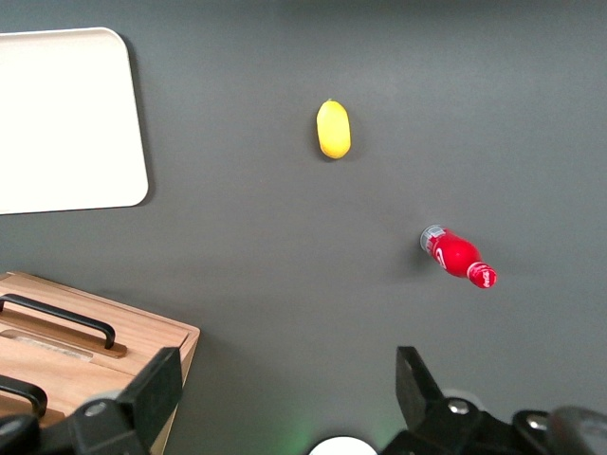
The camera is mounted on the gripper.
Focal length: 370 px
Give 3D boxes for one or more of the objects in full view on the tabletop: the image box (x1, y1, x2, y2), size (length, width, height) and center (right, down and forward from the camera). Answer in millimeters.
1. red bottle: [420, 225, 497, 288], [41, 40, 183], [204, 32, 510] mm
2. yellow mango: [317, 100, 351, 159], [82, 45, 45], [44, -145, 542] mm

